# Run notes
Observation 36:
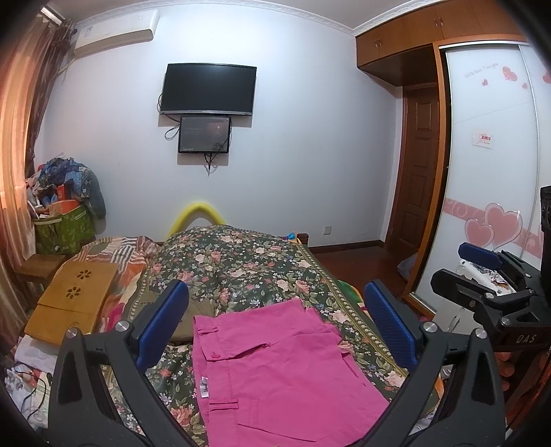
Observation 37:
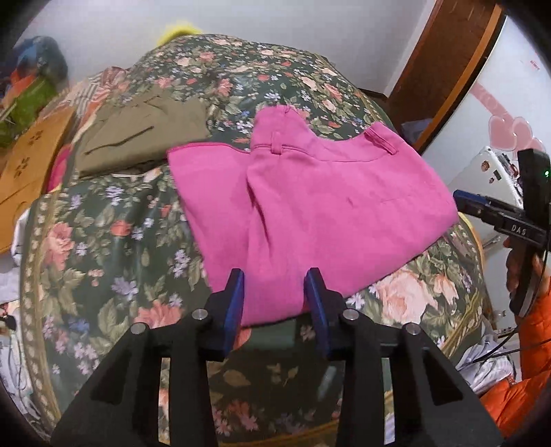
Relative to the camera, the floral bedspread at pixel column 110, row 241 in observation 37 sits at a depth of 0.5 feet.
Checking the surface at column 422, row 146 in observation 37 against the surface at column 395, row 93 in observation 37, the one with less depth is the surface at column 422, row 146 in observation 37.
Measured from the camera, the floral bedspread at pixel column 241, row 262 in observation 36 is 2.7 feet away.
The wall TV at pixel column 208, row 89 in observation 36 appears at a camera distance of 4.3 feet.
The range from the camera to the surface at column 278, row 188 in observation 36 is 6.0 feet.
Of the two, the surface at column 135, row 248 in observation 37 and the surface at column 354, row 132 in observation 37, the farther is the surface at column 354, row 132 in observation 37.
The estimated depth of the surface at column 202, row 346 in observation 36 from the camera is 1.2 feet.
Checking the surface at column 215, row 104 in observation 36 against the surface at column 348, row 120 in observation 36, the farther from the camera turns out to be the surface at column 348, row 120 in observation 36.
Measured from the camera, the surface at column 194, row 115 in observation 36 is 4.5 feet away.
